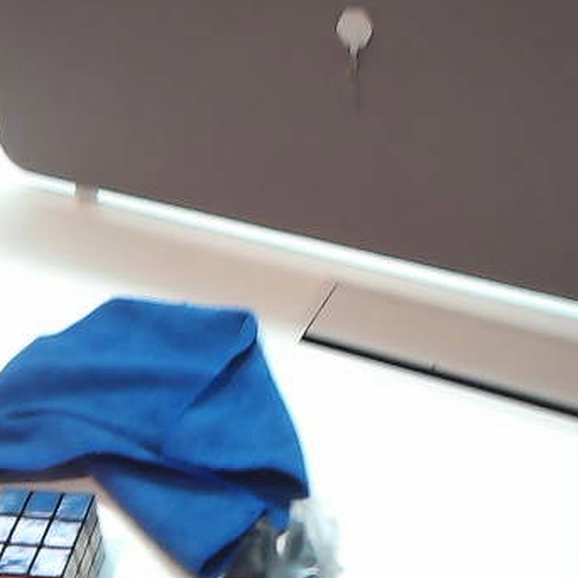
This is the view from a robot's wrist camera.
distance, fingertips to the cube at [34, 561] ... 16 in
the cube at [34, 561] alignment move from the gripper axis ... 7 in left, 12 in down
